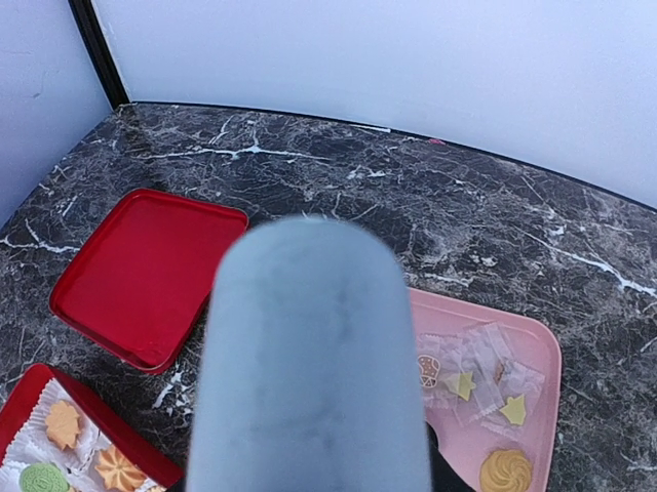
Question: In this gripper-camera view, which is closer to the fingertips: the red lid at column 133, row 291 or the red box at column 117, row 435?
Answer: red box

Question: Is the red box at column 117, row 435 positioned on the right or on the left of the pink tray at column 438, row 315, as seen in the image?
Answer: left

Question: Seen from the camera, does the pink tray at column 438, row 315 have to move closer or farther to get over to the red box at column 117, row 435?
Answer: closer

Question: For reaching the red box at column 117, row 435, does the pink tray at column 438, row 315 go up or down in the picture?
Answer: down

